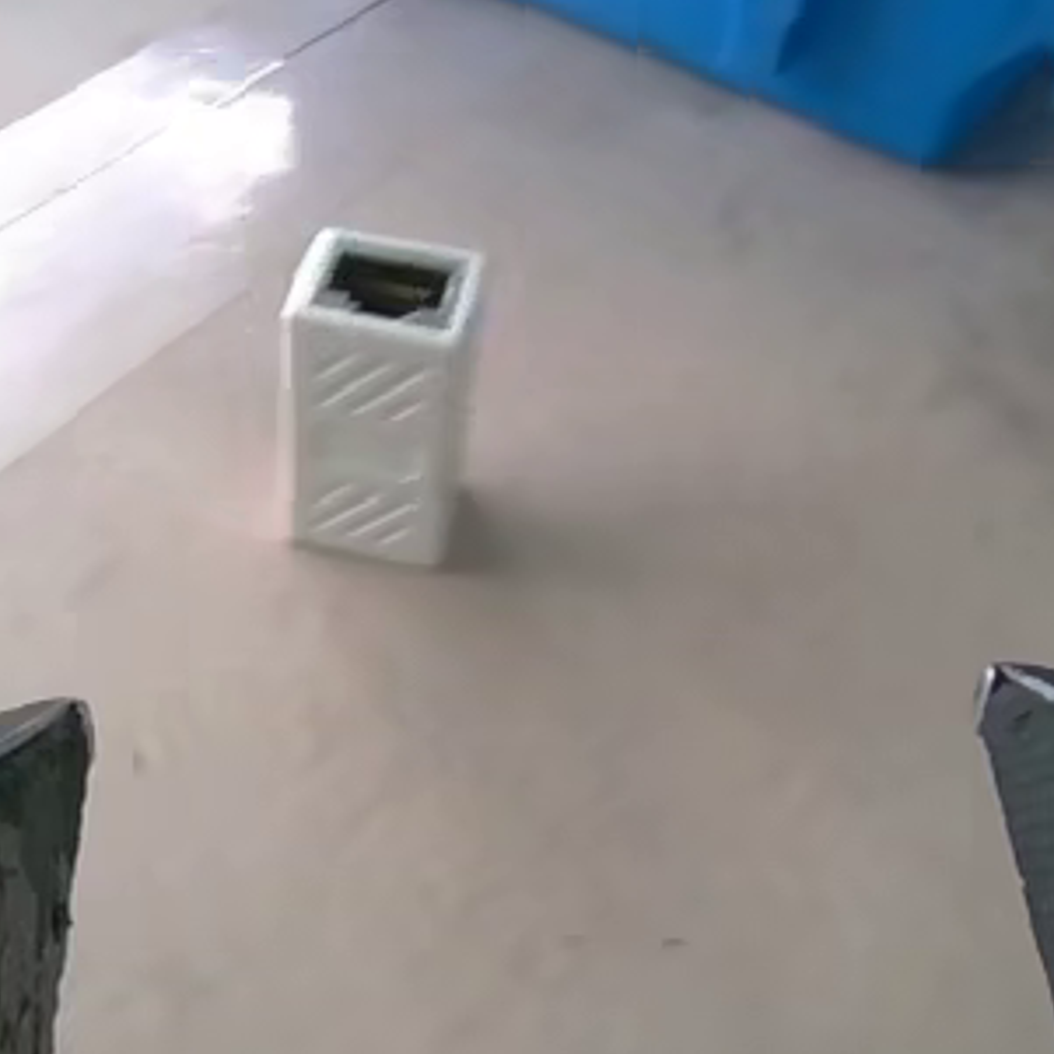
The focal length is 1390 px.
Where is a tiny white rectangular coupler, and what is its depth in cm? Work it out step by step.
Location: (379, 400)
Endpoints: (358, 557), (389, 240)
Size in pixels = √((389 − 358)² + (557 − 240)²) = 319 px
Physical size ≈ 3.7 cm
Distance from the camera = focal length × physical size ÷ size in pixels = 1390 × 3.7 ÷ 319 = 16.1 cm
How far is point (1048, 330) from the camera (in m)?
0.208
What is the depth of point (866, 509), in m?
0.178
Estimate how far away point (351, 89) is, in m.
0.235
